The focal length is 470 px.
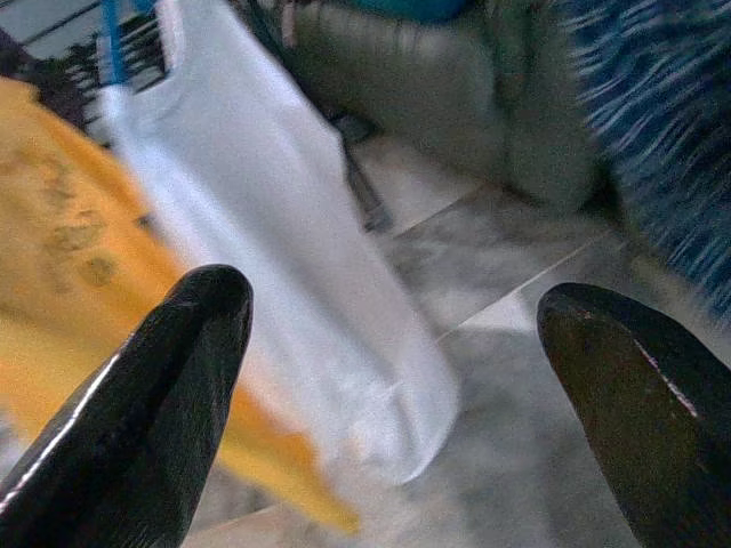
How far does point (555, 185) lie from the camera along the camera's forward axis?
88.8 centimetres

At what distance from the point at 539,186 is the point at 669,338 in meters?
0.920

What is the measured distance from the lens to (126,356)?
6.4cm

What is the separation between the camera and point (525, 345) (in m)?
0.851

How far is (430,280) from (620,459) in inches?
36.02

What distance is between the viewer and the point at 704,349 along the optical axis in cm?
6.7

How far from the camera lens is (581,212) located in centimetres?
95.2

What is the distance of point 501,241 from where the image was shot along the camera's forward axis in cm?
98.6

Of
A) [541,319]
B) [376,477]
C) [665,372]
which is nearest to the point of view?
[665,372]

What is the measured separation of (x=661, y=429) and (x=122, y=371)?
0.075 m

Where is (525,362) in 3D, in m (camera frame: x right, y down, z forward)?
(0.283, 0.160, 0.835)

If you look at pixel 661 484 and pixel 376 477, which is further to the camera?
pixel 376 477

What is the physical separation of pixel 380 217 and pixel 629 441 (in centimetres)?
100.4

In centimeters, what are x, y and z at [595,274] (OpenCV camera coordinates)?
(43.3, 0.2, 88.3)

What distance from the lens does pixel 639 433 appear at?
7.0 cm

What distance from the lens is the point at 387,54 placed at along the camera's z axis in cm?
92.4

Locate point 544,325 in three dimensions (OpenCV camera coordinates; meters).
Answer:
(0.038, 0.011, 0.099)

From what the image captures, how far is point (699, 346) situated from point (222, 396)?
0.078 m

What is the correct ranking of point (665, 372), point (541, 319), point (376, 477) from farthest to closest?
point (376, 477)
point (541, 319)
point (665, 372)

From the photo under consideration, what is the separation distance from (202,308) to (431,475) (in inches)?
30.81

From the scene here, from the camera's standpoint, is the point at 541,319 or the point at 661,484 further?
the point at 541,319

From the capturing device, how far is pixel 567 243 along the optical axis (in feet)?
3.068
